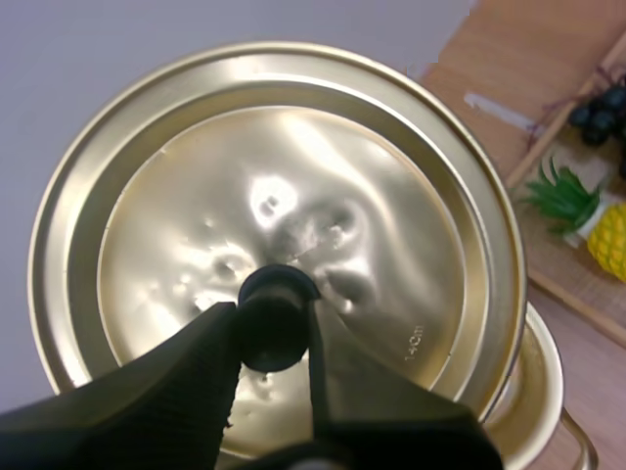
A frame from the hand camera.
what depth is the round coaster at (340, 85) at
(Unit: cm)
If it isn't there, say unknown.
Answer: unknown
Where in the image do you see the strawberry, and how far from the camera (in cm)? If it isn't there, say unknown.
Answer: unknown
